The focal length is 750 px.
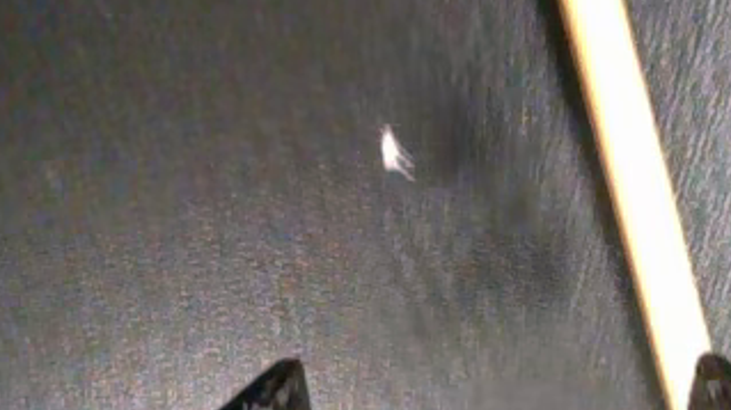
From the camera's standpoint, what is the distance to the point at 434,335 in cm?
12.5

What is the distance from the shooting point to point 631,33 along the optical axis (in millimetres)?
102

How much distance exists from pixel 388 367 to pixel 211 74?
0.055 m

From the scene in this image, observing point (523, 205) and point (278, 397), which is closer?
point (278, 397)

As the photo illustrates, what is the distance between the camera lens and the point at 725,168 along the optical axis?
0.105 meters

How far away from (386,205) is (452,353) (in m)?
0.027

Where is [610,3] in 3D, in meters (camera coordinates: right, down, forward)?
(0.035, -0.029, 0.101)

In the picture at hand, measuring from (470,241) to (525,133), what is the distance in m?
0.020

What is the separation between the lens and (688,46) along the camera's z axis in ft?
0.329

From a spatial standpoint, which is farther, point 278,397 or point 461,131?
point 461,131

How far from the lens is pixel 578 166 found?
0.111 metres

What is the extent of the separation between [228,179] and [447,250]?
0.037m

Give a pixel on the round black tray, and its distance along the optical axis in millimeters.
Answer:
[115,65], 124 millimeters

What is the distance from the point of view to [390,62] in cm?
11.3

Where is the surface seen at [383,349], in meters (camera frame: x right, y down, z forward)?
(0.004, 0.024, 0.128)

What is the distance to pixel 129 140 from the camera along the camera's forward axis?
0.418ft

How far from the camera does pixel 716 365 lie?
0.084m

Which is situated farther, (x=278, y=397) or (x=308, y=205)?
(x=308, y=205)
